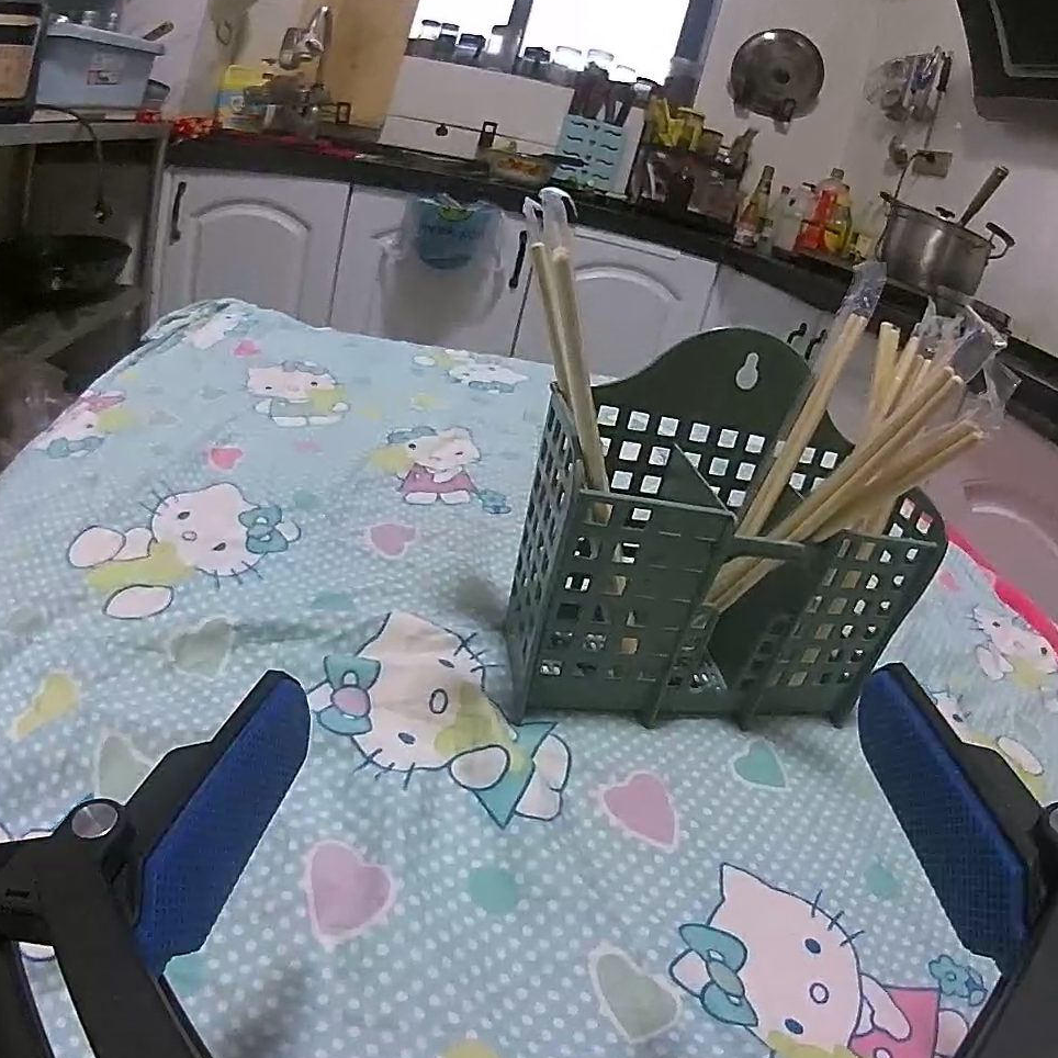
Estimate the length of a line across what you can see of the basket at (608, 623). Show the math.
Actual size ≈ 17.6 cm
Opposite edges: (724, 329), (724, 716)
Size in pixels = 716 - 329 = 387 px
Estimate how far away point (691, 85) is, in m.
1.734
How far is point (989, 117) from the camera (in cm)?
124.9
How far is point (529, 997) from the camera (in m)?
0.160
